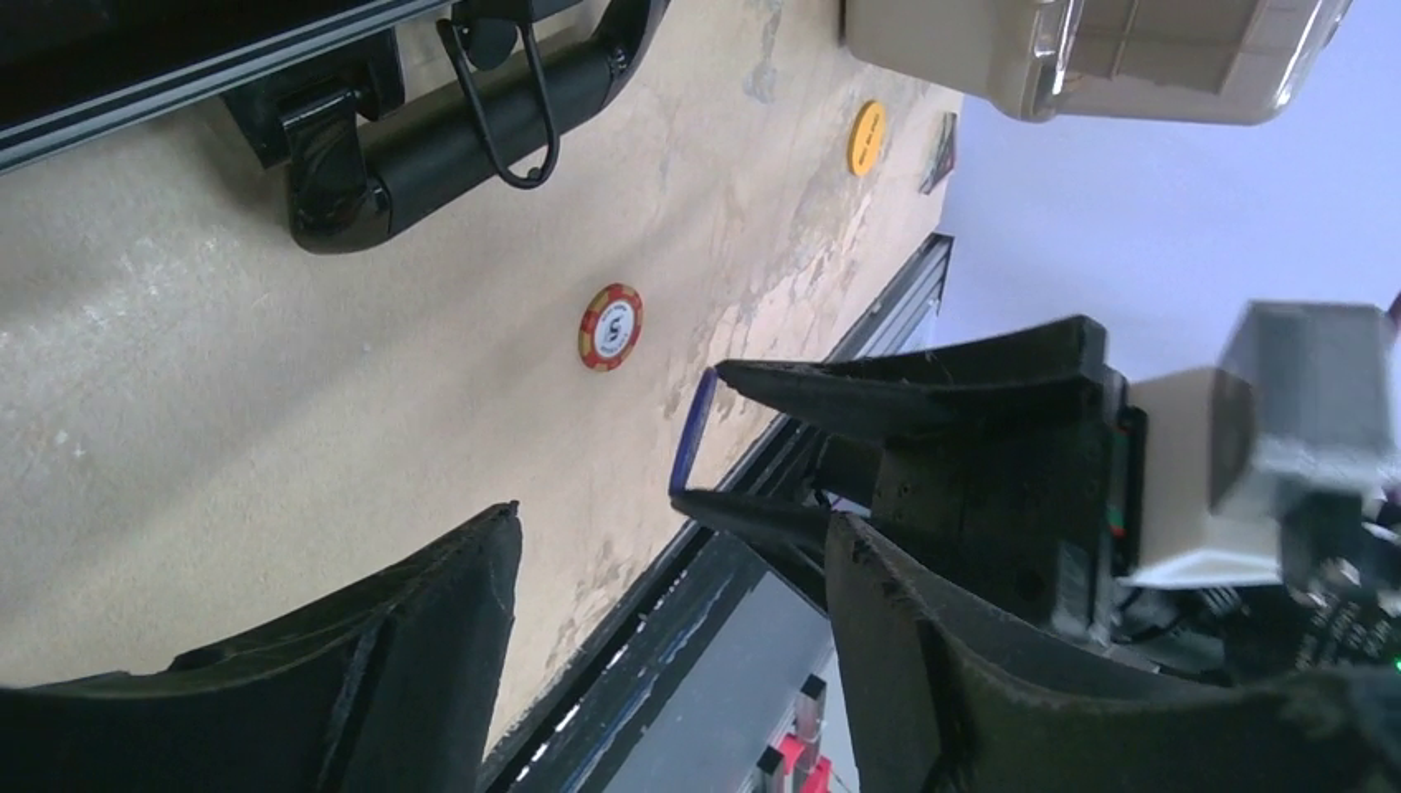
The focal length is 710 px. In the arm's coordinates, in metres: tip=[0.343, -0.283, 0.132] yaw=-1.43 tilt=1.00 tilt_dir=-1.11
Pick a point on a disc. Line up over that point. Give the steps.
Disc: pixel (610, 329)
Where the gripper would land: (333, 354)
Error right in the picture ≈ 0.118 m
Error up in the picture ≈ -0.042 m (measured parallel to the ground, though from here the point appears above the landing spot)
Picture right, in the arm's axes = (cos(yaw), sin(yaw)) = (cos(-1.43), sin(-1.43)) = (0.140, -0.990)
Picture up, in the arm's axes = (-sin(yaw), cos(yaw)) = (0.990, 0.140)
Move = error right × picture right + error up × picture up = 0.118 × (0.140, -0.990) + (-0.042) × (0.990, 0.140) = (-0.025, -0.123) m
New position = tip + move = (0.343, -0.283) + (-0.025, -0.123) = (0.318, -0.406) m
Distance to move = √((-0.025)² + (-0.123)²) = 0.126 m
Lined up to begin with (within 0.02 m)? 0.126 ≥ 0.02, so no
